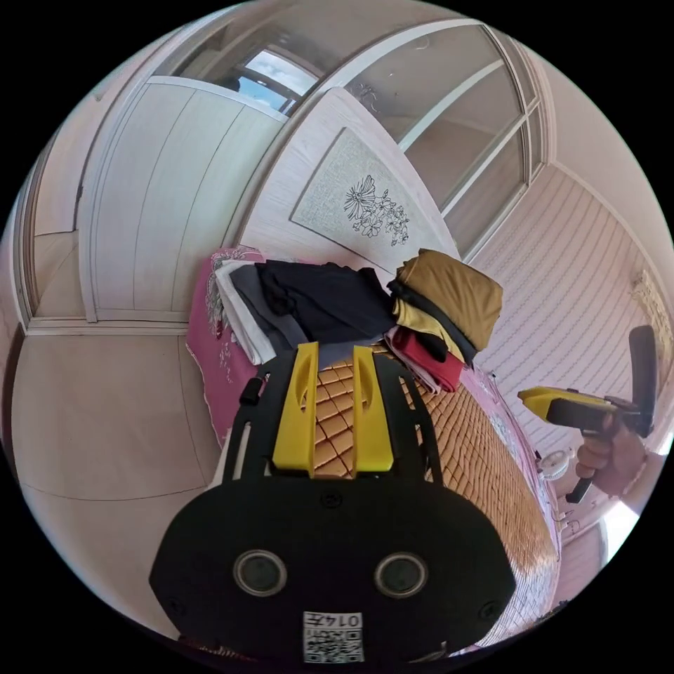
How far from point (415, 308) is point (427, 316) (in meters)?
0.056

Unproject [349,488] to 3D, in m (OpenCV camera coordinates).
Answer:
(0.003, 0.043, 0.049)

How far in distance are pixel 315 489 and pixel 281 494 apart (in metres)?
0.010

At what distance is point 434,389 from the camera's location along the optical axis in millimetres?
727

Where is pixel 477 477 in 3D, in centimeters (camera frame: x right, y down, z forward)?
(43.0, 41.4, 43.6)

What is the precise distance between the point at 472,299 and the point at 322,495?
825mm

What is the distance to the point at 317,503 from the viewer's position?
1.77 inches

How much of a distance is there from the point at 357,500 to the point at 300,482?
0.018 metres

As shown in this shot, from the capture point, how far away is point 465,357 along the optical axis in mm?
695

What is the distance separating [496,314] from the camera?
0.648 metres

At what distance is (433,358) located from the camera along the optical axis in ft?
2.388

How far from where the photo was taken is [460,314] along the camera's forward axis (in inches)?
25.92

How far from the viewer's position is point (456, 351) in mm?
689

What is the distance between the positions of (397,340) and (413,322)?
0.356 ft

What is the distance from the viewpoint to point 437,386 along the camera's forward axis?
73.1cm

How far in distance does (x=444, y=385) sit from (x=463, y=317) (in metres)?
0.280

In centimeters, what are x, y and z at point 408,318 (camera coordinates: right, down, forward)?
(26.9, -9.7, 73.0)

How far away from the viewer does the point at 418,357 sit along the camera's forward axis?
727 mm
